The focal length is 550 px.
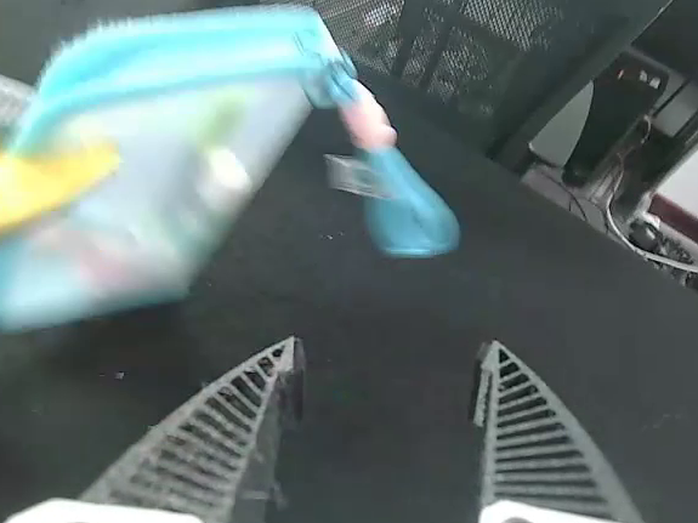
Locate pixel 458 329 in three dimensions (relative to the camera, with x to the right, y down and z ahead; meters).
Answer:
(0.081, 0.050, 0.405)

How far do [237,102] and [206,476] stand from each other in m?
0.171

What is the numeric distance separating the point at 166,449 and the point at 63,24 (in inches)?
22.42

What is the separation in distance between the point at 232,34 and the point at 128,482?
0.178 metres

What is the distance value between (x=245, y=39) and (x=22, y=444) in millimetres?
254

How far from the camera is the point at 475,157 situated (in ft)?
1.711

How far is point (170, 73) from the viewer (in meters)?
0.203

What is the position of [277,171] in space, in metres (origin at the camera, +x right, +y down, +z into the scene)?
(-0.061, -0.076, 0.465)

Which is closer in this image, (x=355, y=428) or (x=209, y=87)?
(x=209, y=87)

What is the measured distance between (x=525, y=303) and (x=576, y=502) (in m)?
0.361

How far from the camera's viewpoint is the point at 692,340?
43.6 centimetres

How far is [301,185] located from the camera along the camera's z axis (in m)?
0.462

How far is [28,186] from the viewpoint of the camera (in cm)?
18.4

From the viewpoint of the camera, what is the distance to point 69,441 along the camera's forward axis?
0.313 metres

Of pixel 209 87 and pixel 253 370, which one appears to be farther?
pixel 209 87

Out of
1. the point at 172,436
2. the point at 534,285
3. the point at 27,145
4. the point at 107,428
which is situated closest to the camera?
the point at 172,436

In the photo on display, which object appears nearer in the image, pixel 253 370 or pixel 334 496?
pixel 253 370

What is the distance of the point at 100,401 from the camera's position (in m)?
0.328

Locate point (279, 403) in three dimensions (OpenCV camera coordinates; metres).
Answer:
(-0.014, 0.030, 0.114)

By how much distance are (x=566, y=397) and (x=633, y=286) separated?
0.131 meters

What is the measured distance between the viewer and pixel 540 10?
0.500m

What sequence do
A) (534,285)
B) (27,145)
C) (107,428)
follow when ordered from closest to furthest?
(27,145)
(107,428)
(534,285)

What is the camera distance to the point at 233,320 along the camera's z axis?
1.232 ft
